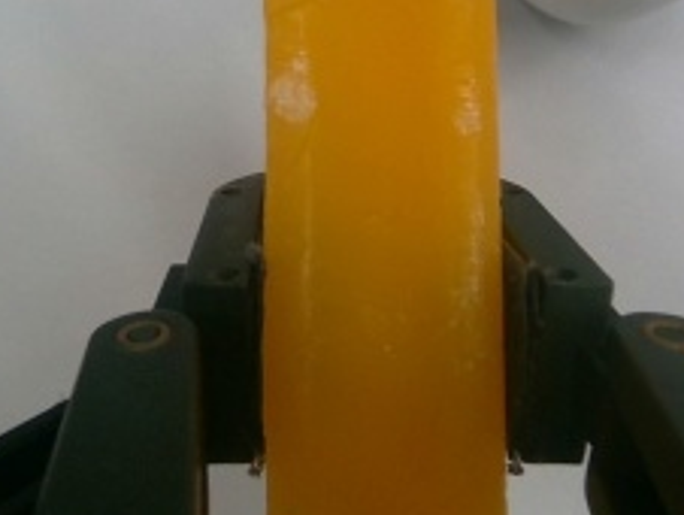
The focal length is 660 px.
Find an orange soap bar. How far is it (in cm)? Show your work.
Location: (379, 210)
Opposite edges: (264, 210), (497, 210)
Apparent size = 497 - 264 = 233 px
Actual size ~ 3.0 cm
Distance from the camera = focal length * actual size / apparent size = 660 * 3.0 / 233 = 8.5 cm
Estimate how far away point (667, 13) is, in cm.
22.9
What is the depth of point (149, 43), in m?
0.220
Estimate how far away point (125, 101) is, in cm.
21.6
